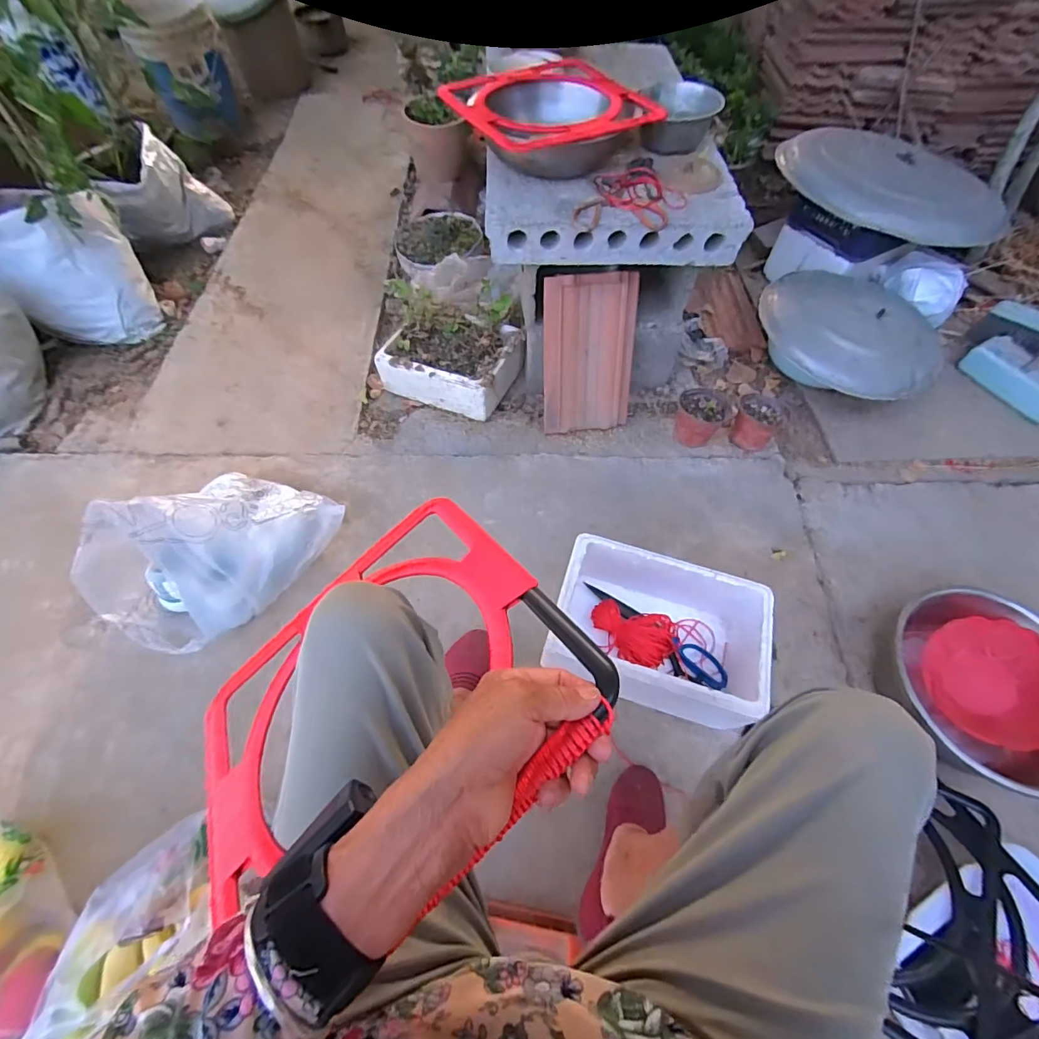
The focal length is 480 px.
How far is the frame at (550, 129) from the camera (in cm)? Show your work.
Opposite edges: (437, 88), (666, 116)
True span ≈ 43.7 cm
Apparent span = √((666 − 437)² + (116 − 88)²) = 231 px
Distance = focal length × true span ÷ apparent span = 480 × 43.7 ÷ 231 = 90.8 cm
